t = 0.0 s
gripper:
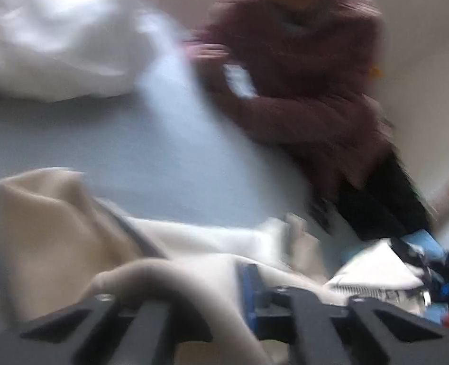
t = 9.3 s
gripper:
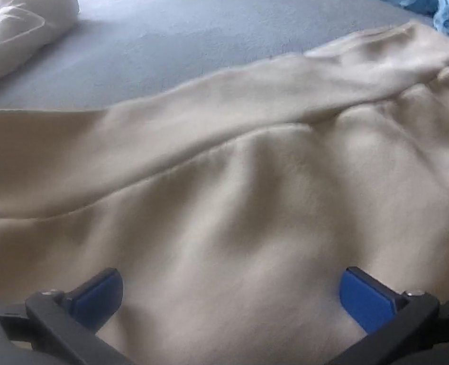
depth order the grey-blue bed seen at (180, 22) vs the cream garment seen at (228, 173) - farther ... the grey-blue bed
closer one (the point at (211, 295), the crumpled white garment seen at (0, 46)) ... the point at (211, 295)
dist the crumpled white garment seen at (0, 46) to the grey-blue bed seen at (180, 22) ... 26.7 cm
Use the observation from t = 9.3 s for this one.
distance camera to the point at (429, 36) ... 33.1 cm
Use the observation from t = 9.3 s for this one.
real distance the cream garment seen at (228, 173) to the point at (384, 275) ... 9.5 cm
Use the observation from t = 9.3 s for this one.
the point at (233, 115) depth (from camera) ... 22.2 cm
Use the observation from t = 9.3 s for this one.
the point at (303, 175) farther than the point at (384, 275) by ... 4.0 cm
